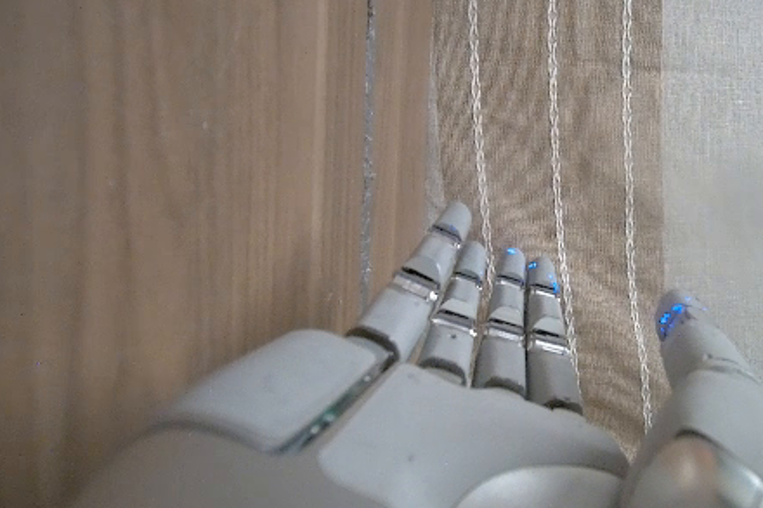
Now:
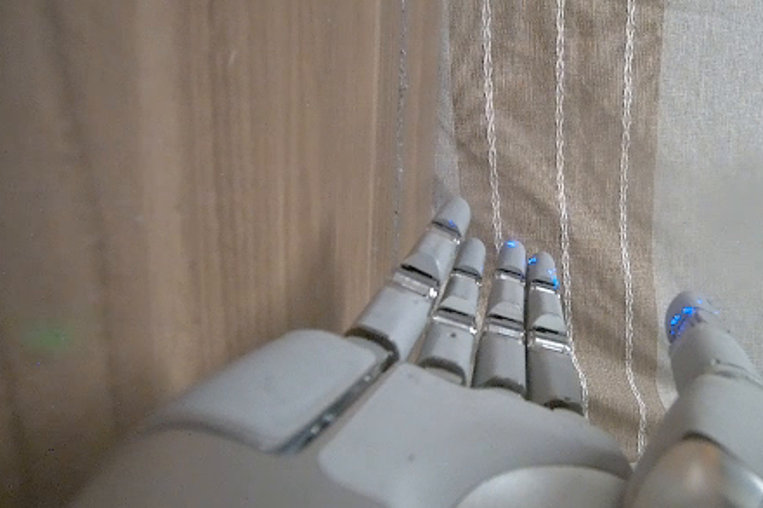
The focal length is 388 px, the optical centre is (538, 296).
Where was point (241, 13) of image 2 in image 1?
out of view
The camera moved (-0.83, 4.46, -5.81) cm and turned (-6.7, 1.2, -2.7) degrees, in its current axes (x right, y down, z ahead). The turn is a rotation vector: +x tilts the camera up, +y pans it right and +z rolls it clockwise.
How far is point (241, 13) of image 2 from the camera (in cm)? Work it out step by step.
In image 1: out of view, so can't triangulate
Estimated depth ≈ 10.8 cm
